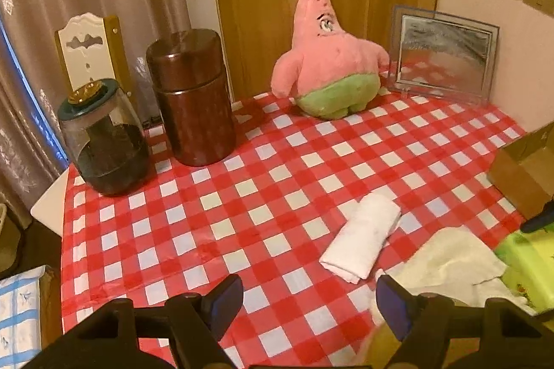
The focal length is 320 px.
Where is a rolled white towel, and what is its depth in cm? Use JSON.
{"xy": [361, 242], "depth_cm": 36.7}
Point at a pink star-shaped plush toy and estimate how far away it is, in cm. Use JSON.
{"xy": [331, 71], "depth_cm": 46.7}
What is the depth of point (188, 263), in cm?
37.0
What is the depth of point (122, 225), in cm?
40.4
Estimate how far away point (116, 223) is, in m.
0.406
